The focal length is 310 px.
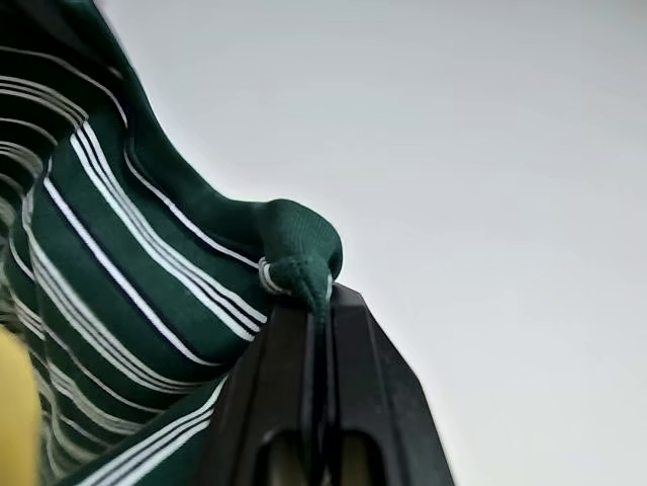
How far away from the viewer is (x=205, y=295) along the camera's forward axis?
0.354 ft

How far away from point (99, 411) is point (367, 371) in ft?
0.386

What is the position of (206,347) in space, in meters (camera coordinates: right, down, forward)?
(-0.039, 0.029, 0.102)

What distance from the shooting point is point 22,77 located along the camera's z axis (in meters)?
0.132

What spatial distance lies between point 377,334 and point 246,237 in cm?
5.7

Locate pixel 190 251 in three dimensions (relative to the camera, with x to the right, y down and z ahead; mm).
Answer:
(-49, -4, 114)

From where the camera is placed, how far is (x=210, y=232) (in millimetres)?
112

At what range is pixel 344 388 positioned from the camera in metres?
0.059

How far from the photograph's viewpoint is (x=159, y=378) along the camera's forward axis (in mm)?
106

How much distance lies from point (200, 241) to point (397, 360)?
0.083m

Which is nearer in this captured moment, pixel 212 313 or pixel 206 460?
pixel 206 460

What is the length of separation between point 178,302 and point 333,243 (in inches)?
2.38

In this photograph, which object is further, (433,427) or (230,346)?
(230,346)

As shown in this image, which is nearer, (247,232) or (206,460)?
(206,460)

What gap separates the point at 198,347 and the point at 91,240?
65mm

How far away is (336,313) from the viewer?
7.2 centimetres

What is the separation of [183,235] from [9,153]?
0.346 ft

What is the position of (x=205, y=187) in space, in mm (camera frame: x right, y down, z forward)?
(-44, -27, 114)

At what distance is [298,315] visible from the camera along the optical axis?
0.072 metres

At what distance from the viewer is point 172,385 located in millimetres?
106

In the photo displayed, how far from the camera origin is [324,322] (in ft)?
0.230
